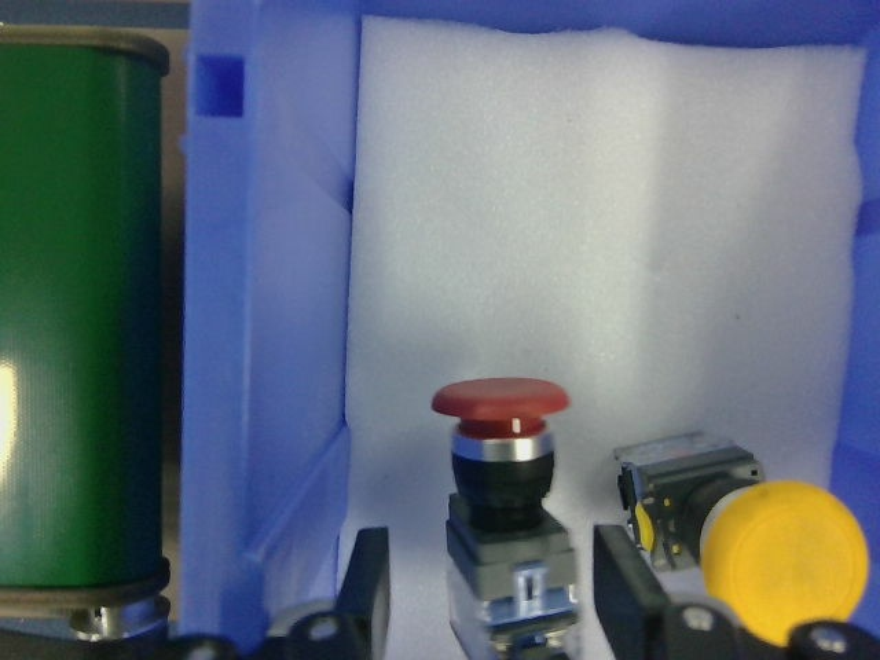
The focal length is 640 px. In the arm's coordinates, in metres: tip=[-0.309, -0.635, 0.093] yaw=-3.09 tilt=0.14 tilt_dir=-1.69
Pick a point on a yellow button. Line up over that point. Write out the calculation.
Yellow button: at (784, 557)
Going straight down, the gripper lands at: (489, 560)
Offset right in the image ≈ 0.064 m
Offset up in the image ≈ 0.005 m
Image right, in the arm's axes = (cos(yaw), sin(yaw)) = (cos(-3.09), sin(-3.09)) = (-0.999, -0.052)
Image up, in the arm's axes = (-sin(yaw), cos(yaw)) = (0.052, -0.999)
Move = offset right * image right + offset up * image up = 0.064 * (-0.999, -0.052) + 0.005 * (0.052, -0.999) = (-0.064, -0.008) m
Target = tip + move = (-0.309, -0.635) + (-0.064, -0.008) = (-0.373, -0.643) m
Distance to move = sqrt((-0.064)^2 + (-0.008)^2) = 0.064 m
Lined up before moving (within 0.02 m)? 0.064 >= 0.02, so no
